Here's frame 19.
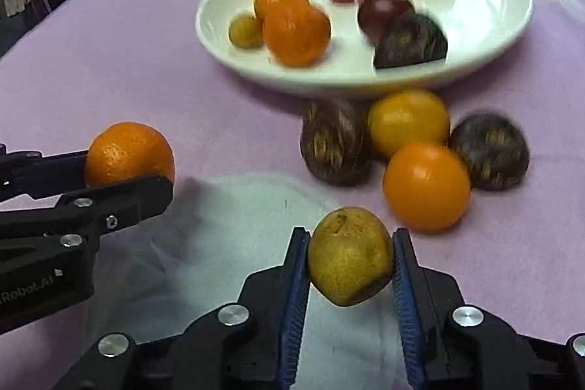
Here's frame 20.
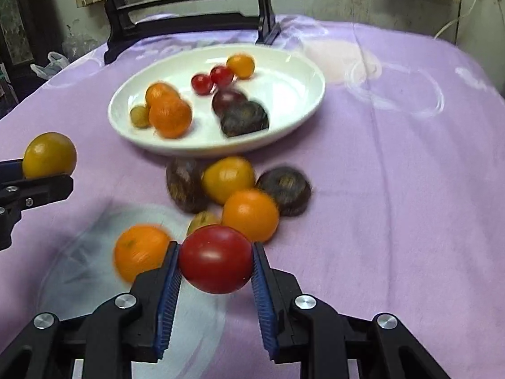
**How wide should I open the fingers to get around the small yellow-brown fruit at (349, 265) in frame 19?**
Approximately 23 mm

